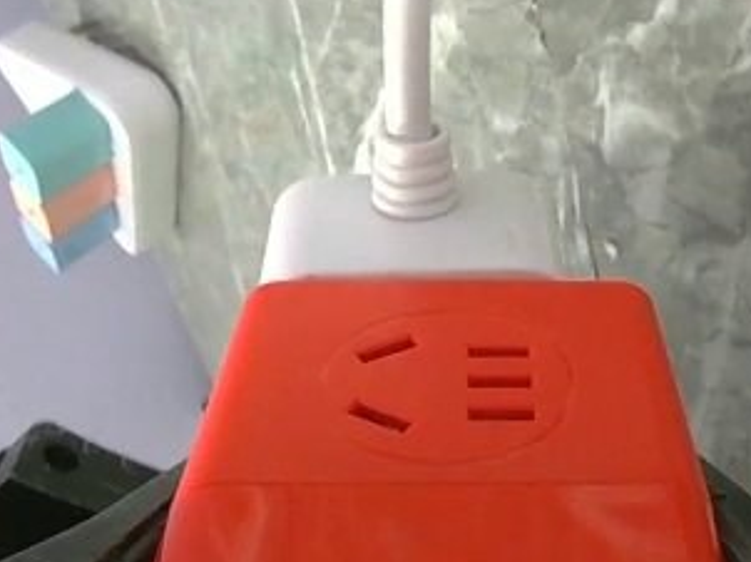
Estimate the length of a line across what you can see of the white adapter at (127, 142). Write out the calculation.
Actual size ≈ 11.5 cm
Edges: (48, 26), (176, 213)
Apparent size = sqrt((176 - 48)^2 + (213 - 26)^2) = 227 px
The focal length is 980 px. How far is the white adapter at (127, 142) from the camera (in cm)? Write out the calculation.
Distance from the camera = focal length * actual size / apparent size = 980 * 11.5 / 227 = 49.6 cm
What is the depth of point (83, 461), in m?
0.216
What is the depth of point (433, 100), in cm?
26.9
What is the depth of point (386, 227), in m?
0.143
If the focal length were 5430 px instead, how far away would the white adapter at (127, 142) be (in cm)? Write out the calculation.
Distance from the camera = focal length * actual size / apparent size = 5430 * 11.5 / 227 = 275.1 cm
